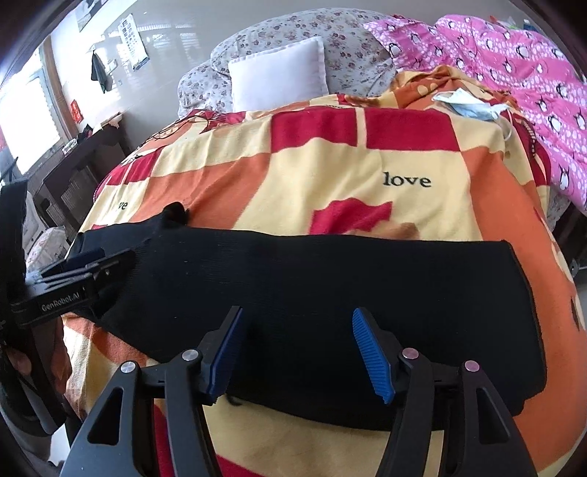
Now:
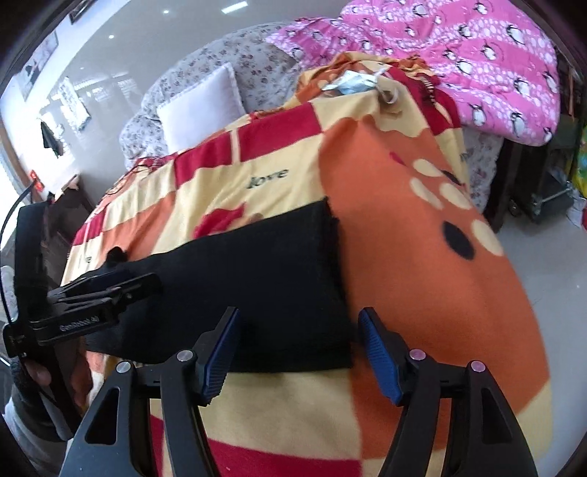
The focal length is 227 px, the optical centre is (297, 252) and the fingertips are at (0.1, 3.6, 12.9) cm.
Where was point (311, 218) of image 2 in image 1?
[506, 263]
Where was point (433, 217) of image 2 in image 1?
[566, 289]
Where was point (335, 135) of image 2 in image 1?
[480, 162]
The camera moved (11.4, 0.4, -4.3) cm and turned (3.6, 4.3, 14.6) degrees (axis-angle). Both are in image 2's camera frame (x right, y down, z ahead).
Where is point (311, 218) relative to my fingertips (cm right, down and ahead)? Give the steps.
In image 1: (506, 263)
Lens distortion: too large to triangulate
Estimated depth ~ 15.4 cm
Right of the camera = (x - centre x) * depth / focal length = (311 - 297) * 15.4 / 227 = 0.9 cm
Down from the camera = (y - centre y) * depth / focal length = (218 - 252) * 15.4 / 227 = -2.3 cm
Offset = (right, down, depth) - fingertips = (0.9, -2.3, 15.4) - (0.1, 3.6, 12.9) = (0.8, -5.9, 2.5) cm
Between the fingers? no
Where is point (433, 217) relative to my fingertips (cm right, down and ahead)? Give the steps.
In image 1: (566, 289)
Lens distortion: too large to triangulate
Estimated depth ~ 13.3 cm
Right of the camera ~ 9.3 cm
Down from the camera ~ -2.4 cm
Offset = (right, down, depth) - fingertips = (9.3, -2.4, 13.3) - (0.1, 3.6, 12.9) = (9.2, -6.0, 0.4) cm
Between the fingers? no
